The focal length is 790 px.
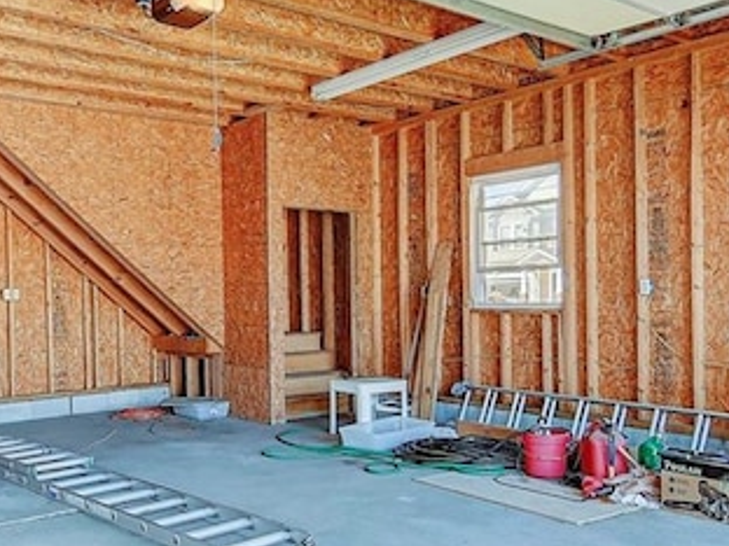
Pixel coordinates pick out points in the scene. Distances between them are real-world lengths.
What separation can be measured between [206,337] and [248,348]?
0.54 metres

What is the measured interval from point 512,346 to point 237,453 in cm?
273

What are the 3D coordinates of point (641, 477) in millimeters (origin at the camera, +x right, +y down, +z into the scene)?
(1760, 1321, 5245)

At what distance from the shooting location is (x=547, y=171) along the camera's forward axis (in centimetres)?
716

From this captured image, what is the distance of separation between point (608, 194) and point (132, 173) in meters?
4.55

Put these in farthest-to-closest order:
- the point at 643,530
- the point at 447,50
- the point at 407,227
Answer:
the point at 407,227 > the point at 447,50 > the point at 643,530

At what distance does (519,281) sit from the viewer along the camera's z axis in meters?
7.38

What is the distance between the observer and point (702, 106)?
620 centimetres

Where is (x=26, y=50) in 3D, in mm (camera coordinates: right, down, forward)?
(-2611, -1723, 5913)

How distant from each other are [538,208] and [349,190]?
2.11m

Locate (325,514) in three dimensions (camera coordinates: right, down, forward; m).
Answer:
(-0.24, 1.44, 4.63)

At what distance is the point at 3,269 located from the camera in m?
7.90

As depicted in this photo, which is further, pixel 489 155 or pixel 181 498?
pixel 489 155

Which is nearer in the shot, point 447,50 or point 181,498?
point 181,498

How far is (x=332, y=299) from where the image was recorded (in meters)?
9.06

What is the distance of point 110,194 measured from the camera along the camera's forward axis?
7.73m

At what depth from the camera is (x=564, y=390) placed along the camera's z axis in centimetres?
697

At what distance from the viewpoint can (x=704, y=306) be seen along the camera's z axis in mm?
6173

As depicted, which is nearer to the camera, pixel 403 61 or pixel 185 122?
pixel 403 61

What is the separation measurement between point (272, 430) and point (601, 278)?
3.29 metres

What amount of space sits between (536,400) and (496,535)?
300 cm

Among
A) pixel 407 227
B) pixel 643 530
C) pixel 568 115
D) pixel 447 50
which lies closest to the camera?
pixel 643 530

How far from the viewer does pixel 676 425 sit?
20.5 feet
